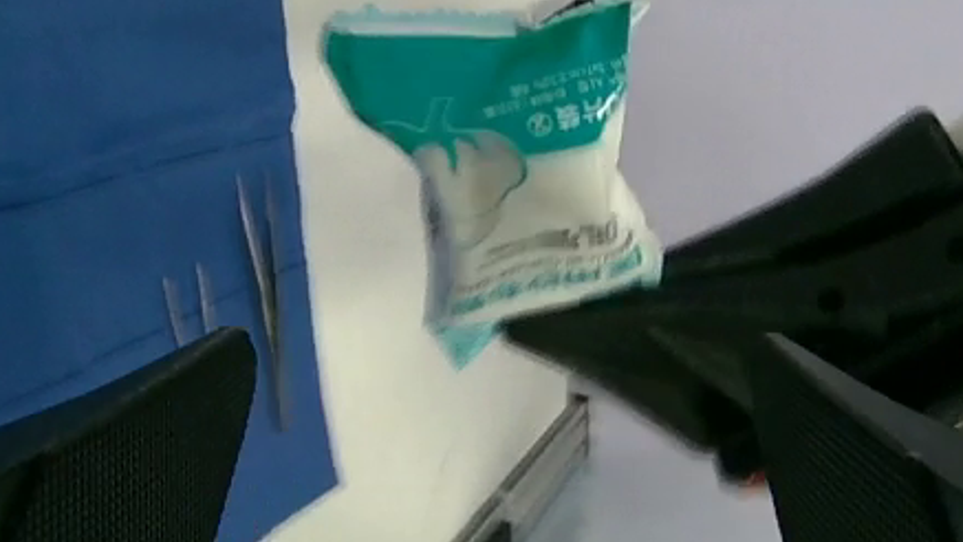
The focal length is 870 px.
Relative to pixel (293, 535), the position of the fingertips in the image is higher.
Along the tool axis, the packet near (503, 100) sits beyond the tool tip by 5.0 cm.
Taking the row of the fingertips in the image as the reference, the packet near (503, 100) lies above it.
